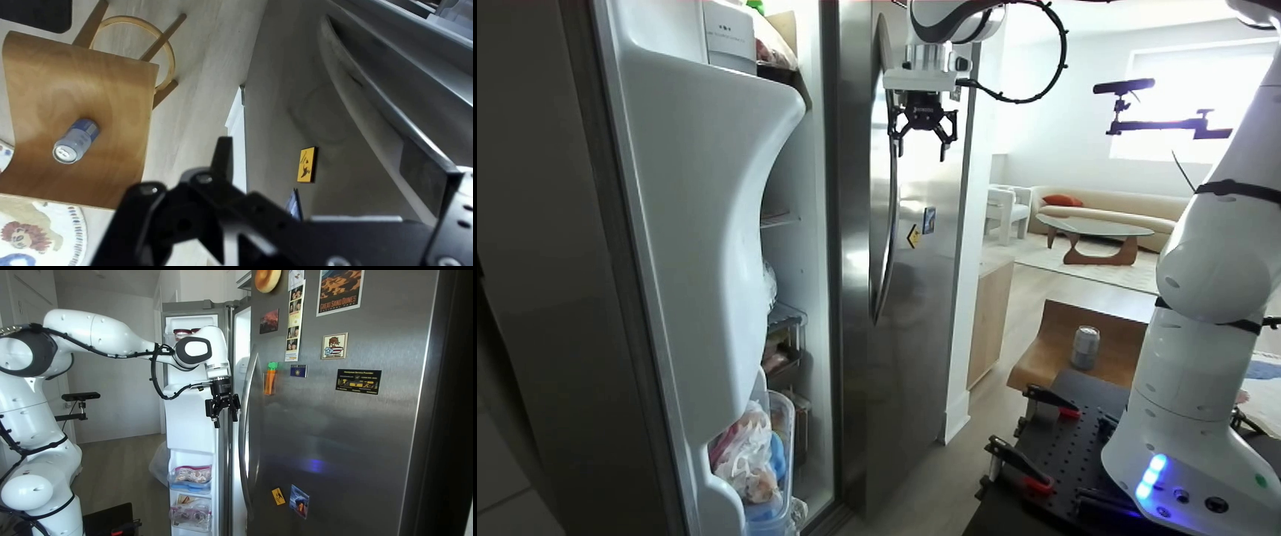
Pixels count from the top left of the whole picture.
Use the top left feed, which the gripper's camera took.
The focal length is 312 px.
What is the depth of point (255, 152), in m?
0.932
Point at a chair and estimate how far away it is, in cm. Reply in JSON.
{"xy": [109, 172], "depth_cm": 94.1}
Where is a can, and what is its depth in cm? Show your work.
Pixel: (76, 142)
Edges: (66, 133), (86, 151)
Span in the image = √((86 − 66)² + (151 − 133)²) = 27 px
Real span ≈ 6.8 cm
Distance from the camera = focal length × real span / span in the image = 312 × 6.8 / 27 = 78.6 cm
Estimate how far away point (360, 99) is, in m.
0.236
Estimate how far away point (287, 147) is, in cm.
59.7
